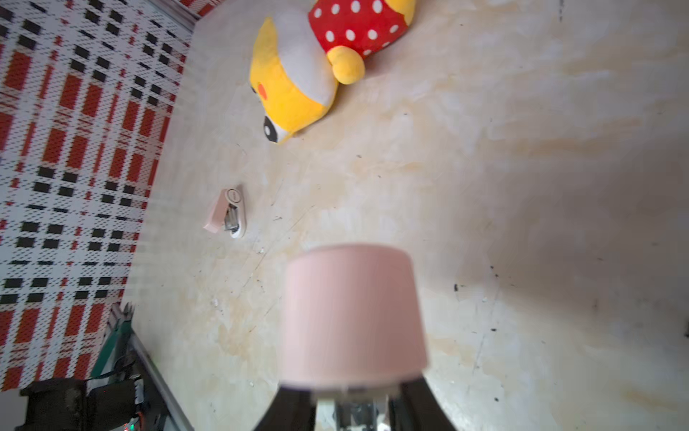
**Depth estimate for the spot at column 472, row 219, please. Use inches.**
Around 7.0 in.

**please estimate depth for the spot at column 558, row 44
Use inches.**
Around 6.5 in.

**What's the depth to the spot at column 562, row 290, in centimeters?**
Around 14.3 cm.

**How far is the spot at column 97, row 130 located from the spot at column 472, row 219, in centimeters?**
Around 81.2 cm.

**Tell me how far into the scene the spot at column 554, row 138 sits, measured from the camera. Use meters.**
Around 0.158 m.

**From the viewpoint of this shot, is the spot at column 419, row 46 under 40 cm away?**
Yes.

